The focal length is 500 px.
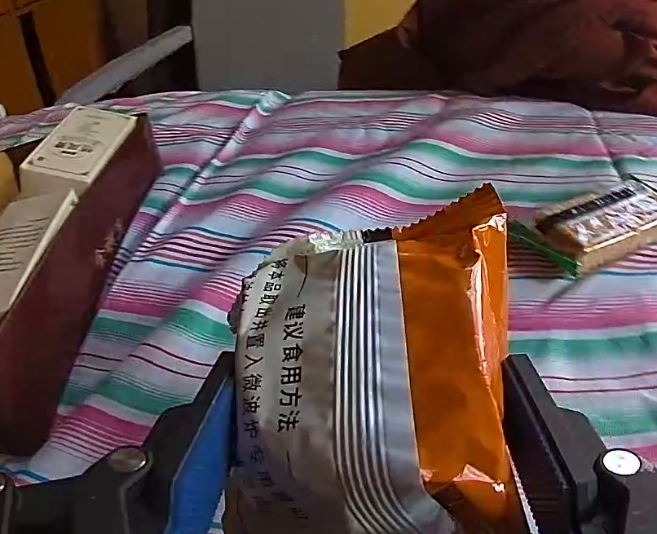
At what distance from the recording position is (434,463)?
0.270ft

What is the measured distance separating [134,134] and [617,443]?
350mm

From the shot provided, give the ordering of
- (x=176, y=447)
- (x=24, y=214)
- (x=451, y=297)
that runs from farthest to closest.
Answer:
1. (x=24, y=214)
2. (x=451, y=297)
3. (x=176, y=447)

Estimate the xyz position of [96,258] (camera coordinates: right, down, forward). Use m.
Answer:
(-0.135, -0.003, 0.271)

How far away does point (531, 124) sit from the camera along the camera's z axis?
1.285 feet

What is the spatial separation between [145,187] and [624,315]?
1.062 feet

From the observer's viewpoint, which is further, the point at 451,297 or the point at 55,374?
the point at 55,374

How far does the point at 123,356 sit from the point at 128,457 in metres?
0.173

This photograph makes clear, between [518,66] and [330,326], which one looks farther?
[518,66]

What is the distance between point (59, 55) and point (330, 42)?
32.31 inches

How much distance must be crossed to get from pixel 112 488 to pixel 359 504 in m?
0.042

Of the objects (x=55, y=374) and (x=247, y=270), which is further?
(x=247, y=270)

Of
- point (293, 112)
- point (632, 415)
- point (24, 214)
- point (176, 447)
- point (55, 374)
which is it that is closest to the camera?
point (176, 447)

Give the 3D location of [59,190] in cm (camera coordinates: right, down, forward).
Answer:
(-16.6, -4.4, 27.4)

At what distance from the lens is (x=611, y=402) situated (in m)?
0.184

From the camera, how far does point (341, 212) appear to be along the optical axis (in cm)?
30.0

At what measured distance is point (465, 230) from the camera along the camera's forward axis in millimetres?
126

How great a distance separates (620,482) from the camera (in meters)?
0.064

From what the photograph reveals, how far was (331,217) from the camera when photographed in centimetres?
29.7

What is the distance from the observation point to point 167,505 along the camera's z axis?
2.80 inches

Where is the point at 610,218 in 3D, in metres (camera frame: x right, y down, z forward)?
(0.162, -0.026, 0.256)

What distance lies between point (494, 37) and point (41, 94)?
125.0cm

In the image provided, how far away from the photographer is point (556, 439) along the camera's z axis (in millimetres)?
79
